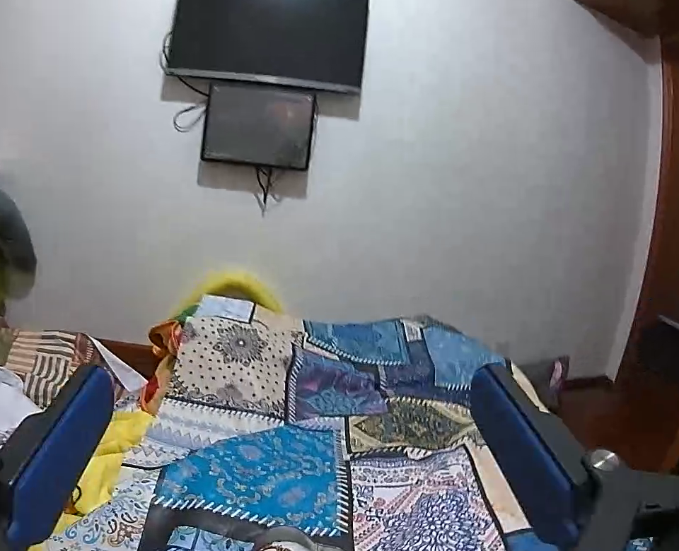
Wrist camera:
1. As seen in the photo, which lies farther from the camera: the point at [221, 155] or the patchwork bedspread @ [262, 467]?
the point at [221, 155]
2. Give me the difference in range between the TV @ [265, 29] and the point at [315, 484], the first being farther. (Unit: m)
approx. 0.90 m
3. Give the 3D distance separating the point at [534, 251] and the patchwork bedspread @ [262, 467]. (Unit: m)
approx. 1.73 m
